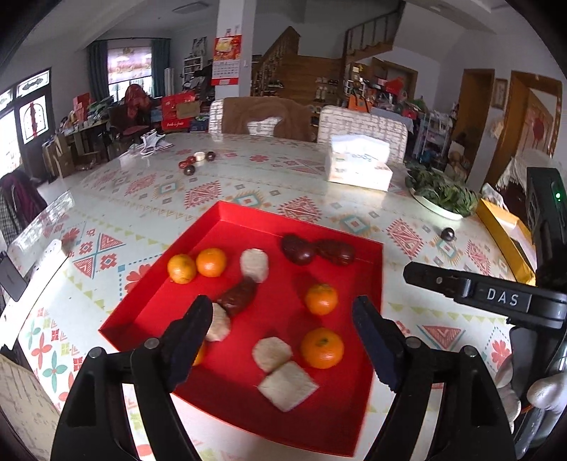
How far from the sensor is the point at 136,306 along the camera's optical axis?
18.3 centimetres

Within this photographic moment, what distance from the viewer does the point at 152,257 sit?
0.836 ft

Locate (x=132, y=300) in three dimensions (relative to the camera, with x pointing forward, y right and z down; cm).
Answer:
(17.7, -15.3, 6.3)

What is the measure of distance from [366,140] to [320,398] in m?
0.459

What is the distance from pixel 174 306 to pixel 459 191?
1.939 ft

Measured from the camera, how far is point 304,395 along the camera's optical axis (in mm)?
126

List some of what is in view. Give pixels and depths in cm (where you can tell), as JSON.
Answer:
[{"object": "orange mandarins", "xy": [321, 348], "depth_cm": 15.6}, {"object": "shallow red cardboard tray", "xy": [220, 227], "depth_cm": 30.5}, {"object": "pale block", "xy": [217, 321]}]

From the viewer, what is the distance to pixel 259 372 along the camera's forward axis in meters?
0.163

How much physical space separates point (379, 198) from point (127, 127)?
11.970 feet

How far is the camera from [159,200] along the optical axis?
0.362m

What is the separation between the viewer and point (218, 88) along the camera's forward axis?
2.077m

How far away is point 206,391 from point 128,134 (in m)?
3.430

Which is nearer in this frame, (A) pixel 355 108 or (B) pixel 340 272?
(B) pixel 340 272

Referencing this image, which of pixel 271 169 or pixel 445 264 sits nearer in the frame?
pixel 445 264

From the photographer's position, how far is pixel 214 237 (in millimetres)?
288

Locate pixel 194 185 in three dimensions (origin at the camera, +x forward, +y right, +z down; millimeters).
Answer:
(405, -179, -107)

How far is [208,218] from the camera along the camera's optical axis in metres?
0.287

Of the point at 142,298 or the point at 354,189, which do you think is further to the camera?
the point at 354,189
